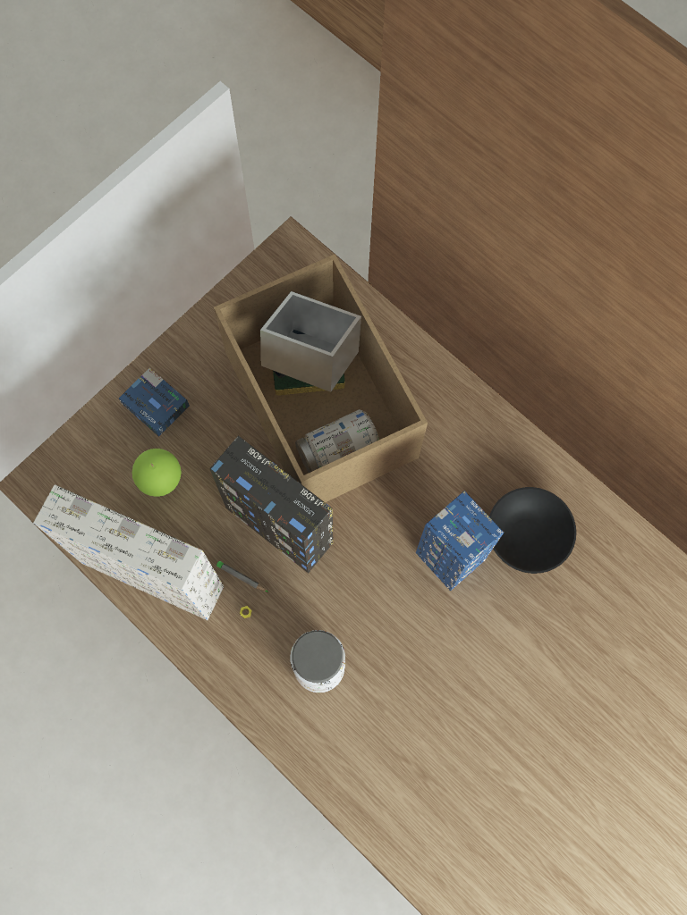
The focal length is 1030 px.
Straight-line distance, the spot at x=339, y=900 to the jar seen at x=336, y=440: 4.0 feet.
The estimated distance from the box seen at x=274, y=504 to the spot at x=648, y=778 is 2.2 feet.
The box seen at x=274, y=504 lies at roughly 4.5 feet from the camera.
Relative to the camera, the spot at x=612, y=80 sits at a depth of 4.2 feet.
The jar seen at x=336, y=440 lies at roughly 5.1 feet from the camera.
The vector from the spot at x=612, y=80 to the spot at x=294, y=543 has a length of 2.4 feet.
